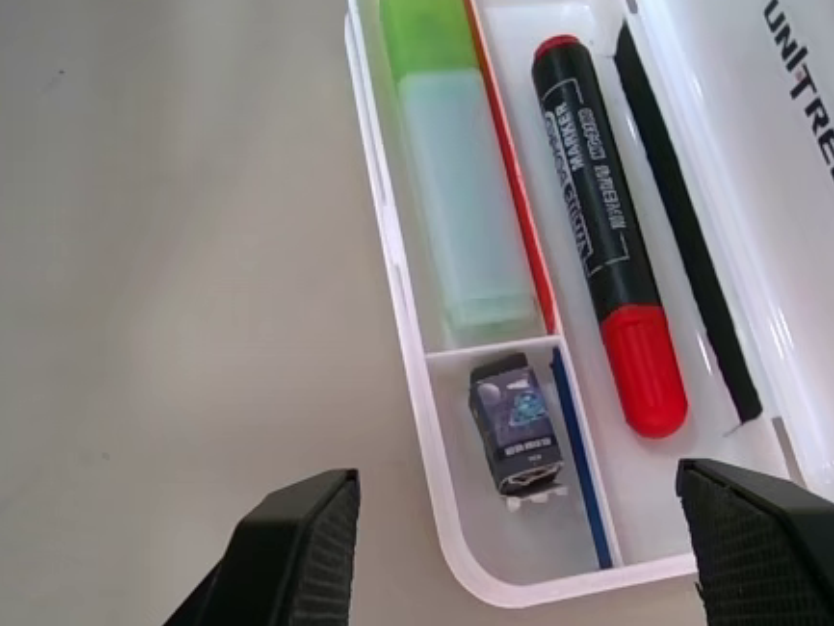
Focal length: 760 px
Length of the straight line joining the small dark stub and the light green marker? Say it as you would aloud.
Nine centimetres

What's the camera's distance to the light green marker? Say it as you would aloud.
Twenty-three centimetres

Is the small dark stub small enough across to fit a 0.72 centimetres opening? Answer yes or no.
No

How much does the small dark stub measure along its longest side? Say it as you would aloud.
Four centimetres

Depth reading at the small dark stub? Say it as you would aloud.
Nineteen centimetres

